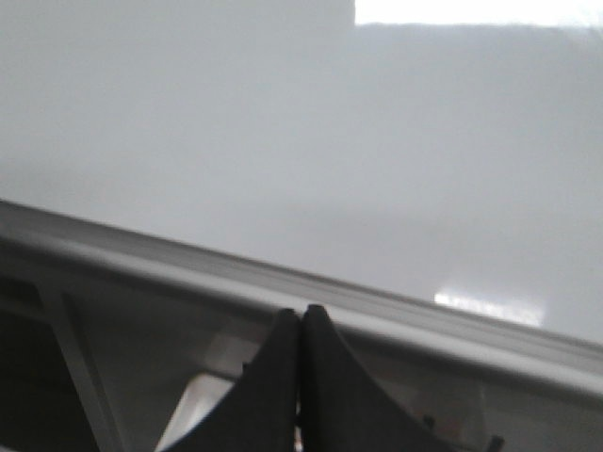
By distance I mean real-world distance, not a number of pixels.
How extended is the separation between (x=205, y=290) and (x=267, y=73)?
0.107 m

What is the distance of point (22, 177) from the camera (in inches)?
9.49

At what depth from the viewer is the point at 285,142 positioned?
0.710 ft

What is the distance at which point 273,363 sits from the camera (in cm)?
8.5

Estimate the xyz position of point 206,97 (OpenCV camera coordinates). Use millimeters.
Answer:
(-48, -58, 226)

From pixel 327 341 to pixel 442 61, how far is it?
0.515 feet

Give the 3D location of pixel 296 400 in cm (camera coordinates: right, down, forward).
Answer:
(-0.2, 3.1, 7.7)

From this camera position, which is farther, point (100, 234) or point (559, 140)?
point (100, 234)

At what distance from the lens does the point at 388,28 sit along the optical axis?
0.694 feet

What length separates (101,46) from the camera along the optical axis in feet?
0.781

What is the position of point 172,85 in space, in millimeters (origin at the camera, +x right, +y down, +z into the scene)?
(-66, -65, 229)

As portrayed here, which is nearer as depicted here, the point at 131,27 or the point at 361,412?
the point at 361,412

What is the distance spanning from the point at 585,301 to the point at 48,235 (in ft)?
0.819

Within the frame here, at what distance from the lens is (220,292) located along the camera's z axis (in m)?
0.216

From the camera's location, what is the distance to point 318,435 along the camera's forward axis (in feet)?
0.222

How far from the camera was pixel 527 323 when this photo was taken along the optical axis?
0.632 feet

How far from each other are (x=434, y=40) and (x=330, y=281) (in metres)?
0.117

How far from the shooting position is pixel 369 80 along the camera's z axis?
211 millimetres

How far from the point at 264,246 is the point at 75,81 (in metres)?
0.132

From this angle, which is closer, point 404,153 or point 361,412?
point 361,412

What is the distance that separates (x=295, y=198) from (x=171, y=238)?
0.063 meters

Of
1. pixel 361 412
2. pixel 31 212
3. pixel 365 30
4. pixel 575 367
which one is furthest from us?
pixel 31 212

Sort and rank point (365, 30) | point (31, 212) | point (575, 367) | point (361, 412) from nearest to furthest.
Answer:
1. point (361, 412)
2. point (575, 367)
3. point (365, 30)
4. point (31, 212)
